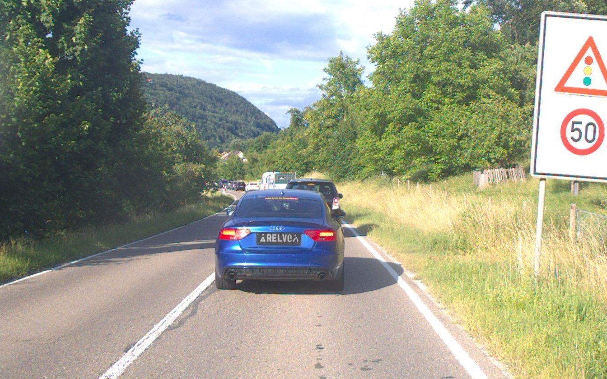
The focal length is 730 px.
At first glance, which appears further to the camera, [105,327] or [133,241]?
[133,241]

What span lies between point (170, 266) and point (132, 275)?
4.21 feet

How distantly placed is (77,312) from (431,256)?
323 inches

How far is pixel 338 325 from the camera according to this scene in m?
7.90

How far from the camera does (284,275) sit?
30.7 ft

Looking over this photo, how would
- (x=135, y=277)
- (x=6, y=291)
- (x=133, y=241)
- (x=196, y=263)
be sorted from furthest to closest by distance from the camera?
(x=133, y=241), (x=196, y=263), (x=135, y=277), (x=6, y=291)

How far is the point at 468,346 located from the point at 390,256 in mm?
8792

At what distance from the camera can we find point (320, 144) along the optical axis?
78329mm

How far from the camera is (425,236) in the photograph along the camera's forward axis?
1787 cm

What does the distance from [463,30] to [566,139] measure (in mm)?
38573

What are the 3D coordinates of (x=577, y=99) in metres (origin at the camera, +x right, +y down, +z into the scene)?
(3.47, -1.09, 9.10)

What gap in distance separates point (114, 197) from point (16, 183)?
10565 millimetres

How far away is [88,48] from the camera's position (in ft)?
58.9

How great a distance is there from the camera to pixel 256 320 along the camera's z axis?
816cm

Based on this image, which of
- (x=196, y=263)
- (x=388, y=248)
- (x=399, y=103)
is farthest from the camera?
(x=399, y=103)

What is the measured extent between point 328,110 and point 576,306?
70938 mm

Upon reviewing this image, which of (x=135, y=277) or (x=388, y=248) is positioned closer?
(x=135, y=277)

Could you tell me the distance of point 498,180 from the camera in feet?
120

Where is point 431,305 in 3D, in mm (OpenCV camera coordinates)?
(1627, 1405, 9244)

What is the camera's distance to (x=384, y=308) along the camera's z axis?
891 centimetres

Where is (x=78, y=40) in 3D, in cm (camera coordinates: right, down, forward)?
(-550, -347, 1802)

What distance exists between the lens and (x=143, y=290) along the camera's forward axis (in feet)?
33.7

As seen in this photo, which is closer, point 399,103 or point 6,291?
point 6,291
